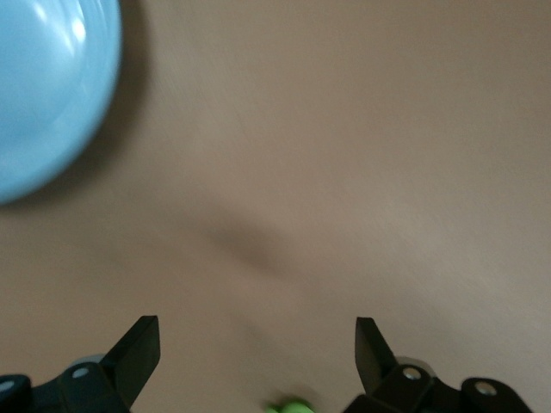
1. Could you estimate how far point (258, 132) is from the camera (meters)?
The camera is 0.213 meters from point (258, 132).
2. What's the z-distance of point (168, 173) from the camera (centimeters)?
Roughly 21.4 centimeters.
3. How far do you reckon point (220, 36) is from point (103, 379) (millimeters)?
roughly 192 millimeters
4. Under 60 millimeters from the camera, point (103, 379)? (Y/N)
N.
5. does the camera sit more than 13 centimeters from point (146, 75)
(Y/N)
Y.
